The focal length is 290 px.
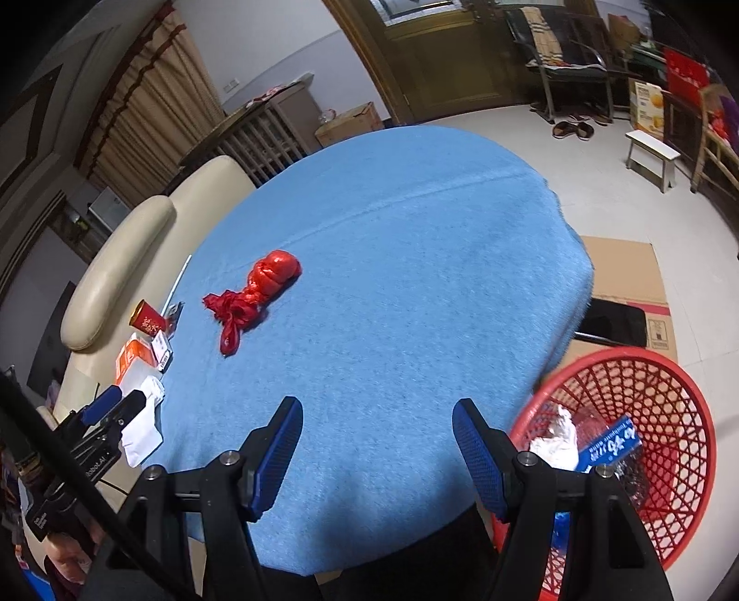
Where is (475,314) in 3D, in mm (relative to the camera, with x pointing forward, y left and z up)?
(224, -83, 9)

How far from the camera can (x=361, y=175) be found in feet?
1.521

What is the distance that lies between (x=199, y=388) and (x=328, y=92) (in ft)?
8.706

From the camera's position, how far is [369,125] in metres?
1.816

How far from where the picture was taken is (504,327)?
0.674 feet

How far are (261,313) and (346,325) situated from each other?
0.147 meters

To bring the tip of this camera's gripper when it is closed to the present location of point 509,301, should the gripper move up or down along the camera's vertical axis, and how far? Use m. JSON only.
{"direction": "up", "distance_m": 0.057}

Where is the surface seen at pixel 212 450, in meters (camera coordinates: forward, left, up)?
(0.272, 0.191, -0.147)

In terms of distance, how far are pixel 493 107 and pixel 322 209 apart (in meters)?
2.505

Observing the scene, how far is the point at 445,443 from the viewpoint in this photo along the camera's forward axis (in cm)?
18.3

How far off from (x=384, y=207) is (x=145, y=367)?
1.632 ft

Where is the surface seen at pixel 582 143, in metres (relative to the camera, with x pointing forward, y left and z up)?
(1.132, -1.306, 1.142)

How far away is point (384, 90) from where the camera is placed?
1820 millimetres

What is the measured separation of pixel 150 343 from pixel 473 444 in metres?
0.667

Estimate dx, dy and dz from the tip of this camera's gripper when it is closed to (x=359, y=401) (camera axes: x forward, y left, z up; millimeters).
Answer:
(101, 13, -27)

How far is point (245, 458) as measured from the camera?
0.074m

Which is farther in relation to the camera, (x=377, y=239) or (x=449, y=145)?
(x=449, y=145)

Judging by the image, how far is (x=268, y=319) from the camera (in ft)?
1.141

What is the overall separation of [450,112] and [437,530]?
281.7 centimetres

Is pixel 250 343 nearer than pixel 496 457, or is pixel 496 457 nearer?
pixel 496 457

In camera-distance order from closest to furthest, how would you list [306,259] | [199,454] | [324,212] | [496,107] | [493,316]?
[493,316], [199,454], [306,259], [324,212], [496,107]

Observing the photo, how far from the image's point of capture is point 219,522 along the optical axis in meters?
0.048

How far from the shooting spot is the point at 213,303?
1.255 ft

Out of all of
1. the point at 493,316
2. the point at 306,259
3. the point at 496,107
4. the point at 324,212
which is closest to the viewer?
the point at 493,316

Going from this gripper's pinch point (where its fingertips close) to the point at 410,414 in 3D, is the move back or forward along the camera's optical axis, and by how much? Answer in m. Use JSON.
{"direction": "forward", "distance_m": 0.077}

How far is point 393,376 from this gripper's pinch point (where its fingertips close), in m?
0.102
